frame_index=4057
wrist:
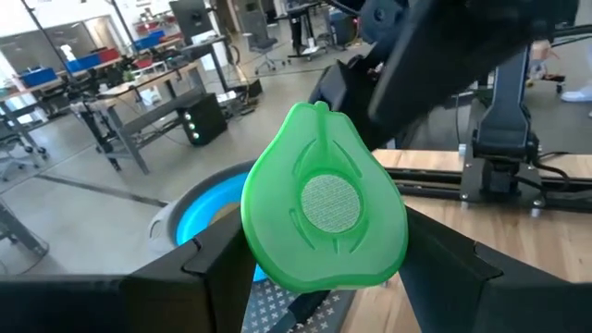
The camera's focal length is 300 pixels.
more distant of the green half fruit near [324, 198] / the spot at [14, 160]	The spot at [14, 160]
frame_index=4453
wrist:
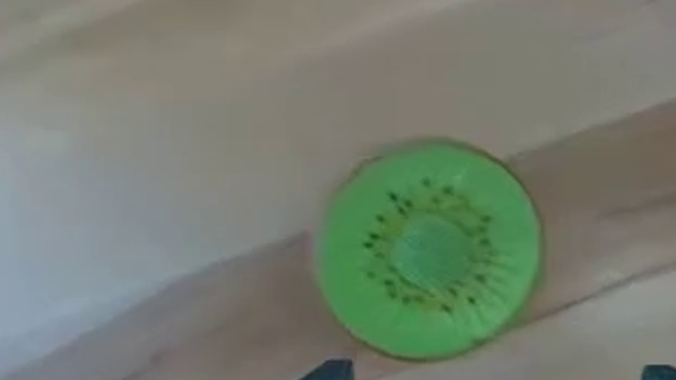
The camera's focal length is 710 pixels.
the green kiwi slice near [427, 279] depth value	15 centimeters
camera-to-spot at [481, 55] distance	19 centimeters
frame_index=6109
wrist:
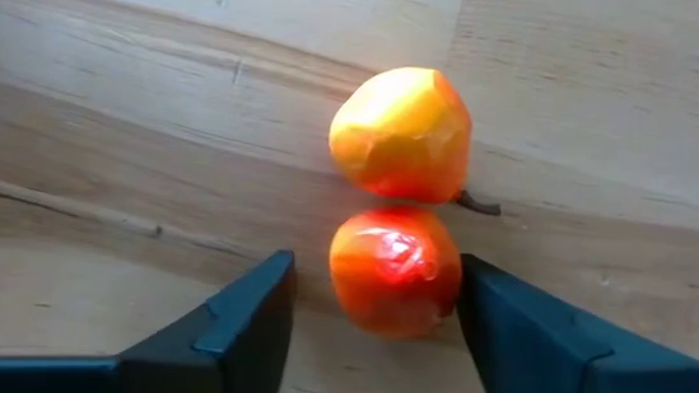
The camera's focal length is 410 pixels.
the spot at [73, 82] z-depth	10 centimeters
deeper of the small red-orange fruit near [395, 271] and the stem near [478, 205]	The stem
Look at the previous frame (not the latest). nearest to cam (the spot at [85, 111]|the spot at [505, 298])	The spot at [505, 298]
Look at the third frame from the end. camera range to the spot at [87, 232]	248 centimeters
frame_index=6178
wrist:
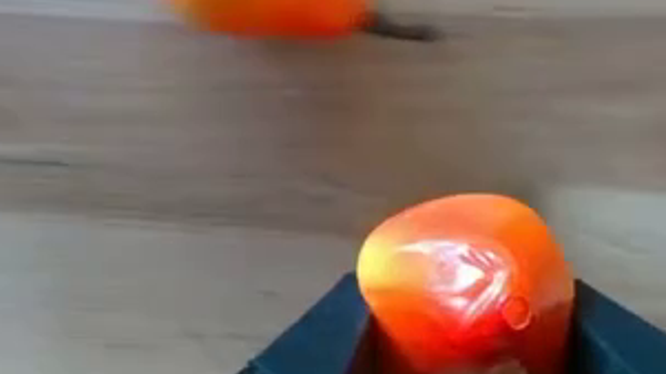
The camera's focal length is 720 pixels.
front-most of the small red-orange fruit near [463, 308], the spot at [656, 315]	The small red-orange fruit near [463, 308]
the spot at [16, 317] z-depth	13 centimeters
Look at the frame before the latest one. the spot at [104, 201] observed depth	10 centimeters
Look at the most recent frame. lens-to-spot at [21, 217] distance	13 centimeters
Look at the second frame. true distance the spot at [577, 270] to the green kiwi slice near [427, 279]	5 centimeters
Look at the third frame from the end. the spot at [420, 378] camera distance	18 centimeters
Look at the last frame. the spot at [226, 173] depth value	13 centimeters
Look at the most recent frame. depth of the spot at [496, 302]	8 centimeters
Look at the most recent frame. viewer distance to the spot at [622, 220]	13 centimeters
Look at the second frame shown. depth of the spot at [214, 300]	19 centimeters
